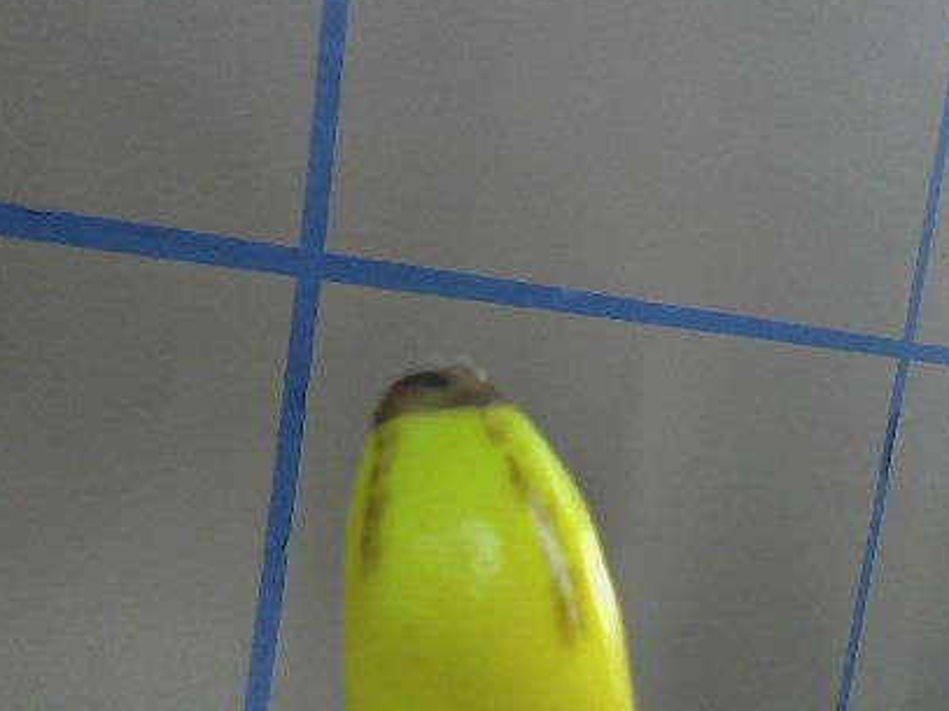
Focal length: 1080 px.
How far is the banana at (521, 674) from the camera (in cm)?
14.3
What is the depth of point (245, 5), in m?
0.35
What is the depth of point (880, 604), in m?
0.65
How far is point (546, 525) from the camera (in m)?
0.14
